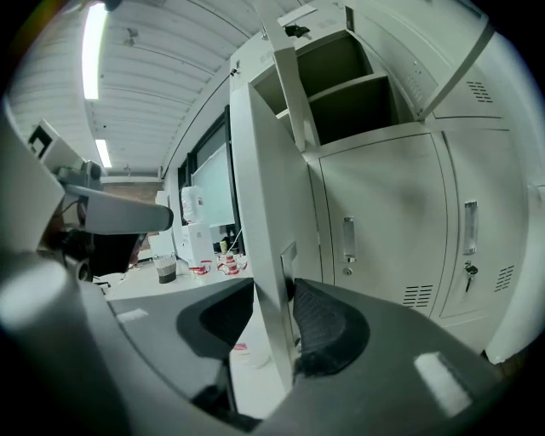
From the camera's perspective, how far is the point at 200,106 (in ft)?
4.945

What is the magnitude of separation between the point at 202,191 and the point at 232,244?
811 mm

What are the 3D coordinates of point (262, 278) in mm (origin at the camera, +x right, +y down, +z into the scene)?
(-9, 49, 94)

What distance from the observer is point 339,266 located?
27.2 cm

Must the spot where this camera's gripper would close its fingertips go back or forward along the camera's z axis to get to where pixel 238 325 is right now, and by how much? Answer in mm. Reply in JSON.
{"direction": "back", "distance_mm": 34}

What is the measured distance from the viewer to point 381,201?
215 mm

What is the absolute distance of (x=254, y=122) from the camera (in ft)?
0.305

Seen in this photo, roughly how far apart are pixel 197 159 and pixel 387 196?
331.7 cm

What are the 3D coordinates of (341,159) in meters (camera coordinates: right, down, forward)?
(0.143, -0.121, 0.242)

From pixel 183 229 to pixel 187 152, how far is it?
7.440ft

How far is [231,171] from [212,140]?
1.245 meters

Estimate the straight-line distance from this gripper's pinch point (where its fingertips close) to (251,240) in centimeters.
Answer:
3.8

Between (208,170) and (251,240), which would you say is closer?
(251,240)

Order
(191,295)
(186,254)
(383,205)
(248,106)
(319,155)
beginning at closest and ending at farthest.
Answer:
(191,295) → (248,106) → (383,205) → (319,155) → (186,254)

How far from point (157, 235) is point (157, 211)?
155.58 inches

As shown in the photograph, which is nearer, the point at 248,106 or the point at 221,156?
the point at 248,106

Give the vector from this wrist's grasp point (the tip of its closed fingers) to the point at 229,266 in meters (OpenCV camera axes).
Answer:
(-0.299, 0.286, 0.710)

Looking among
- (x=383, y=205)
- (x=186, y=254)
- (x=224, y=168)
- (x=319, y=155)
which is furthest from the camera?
(x=224, y=168)

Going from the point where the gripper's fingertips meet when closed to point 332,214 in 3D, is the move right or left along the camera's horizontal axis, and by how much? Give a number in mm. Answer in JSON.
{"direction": "right", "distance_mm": 139}

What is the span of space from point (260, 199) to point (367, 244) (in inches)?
10.42

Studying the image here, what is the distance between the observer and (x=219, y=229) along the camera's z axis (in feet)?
6.896

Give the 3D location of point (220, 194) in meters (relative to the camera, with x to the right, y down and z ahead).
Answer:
(-0.839, -0.342, 1.914)

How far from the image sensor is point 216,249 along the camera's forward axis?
5.797 feet

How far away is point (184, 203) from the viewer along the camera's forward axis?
1380mm

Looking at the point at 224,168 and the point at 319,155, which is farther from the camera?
the point at 224,168

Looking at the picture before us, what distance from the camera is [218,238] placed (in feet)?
7.057

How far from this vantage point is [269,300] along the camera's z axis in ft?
0.305
